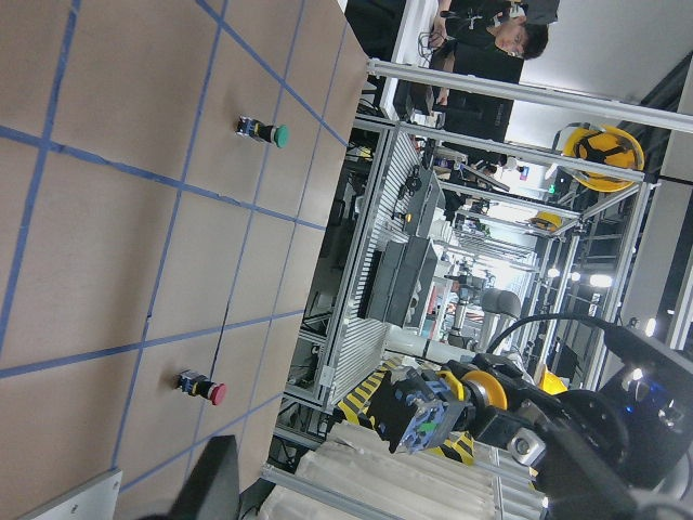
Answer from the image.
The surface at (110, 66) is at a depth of 550 mm.
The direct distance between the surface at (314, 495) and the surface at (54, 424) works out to 1107 mm.
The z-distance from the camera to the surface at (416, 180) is 2472 mm.
